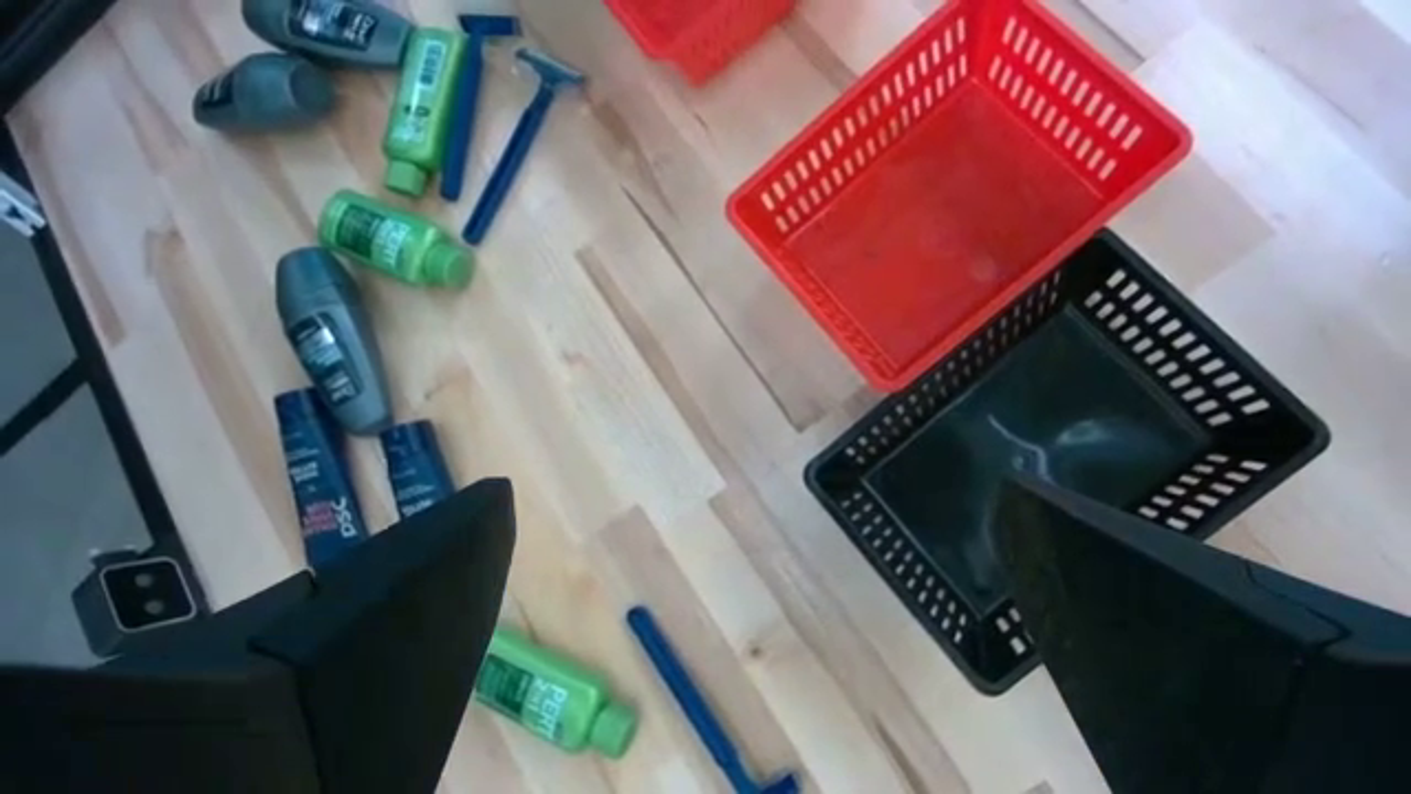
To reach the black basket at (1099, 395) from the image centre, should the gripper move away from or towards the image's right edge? towards
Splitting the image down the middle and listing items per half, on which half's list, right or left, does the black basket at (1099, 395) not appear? left
